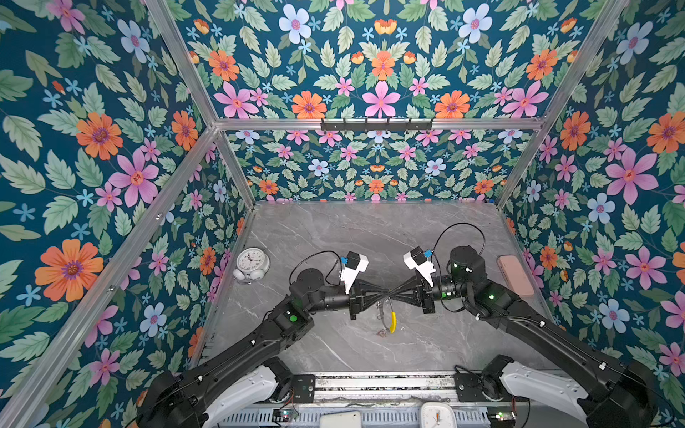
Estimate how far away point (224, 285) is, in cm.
101.7
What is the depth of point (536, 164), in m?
1.026
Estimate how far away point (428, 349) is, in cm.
82.9
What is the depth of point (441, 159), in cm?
109.5
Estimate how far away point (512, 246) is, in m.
1.129
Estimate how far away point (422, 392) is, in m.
0.753
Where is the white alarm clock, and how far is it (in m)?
(252, 263), 0.977 m
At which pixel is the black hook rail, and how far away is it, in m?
(414, 125), 0.937 m
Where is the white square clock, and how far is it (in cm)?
(435, 414), 69.2 cm
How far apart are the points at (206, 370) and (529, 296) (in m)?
0.987
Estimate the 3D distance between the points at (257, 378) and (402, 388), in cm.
41.5
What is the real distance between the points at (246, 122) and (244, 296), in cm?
63.1
